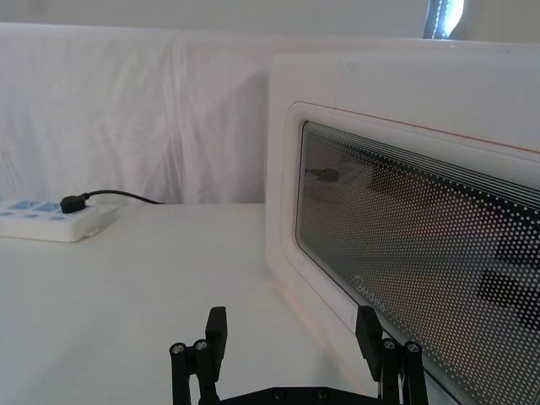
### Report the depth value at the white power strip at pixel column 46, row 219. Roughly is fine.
48 centimeters

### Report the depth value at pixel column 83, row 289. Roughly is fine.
38 centimeters

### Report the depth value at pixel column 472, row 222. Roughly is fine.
16 centimeters

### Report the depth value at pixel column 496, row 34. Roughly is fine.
85 centimeters

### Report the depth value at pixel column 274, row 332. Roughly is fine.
32 centimeters

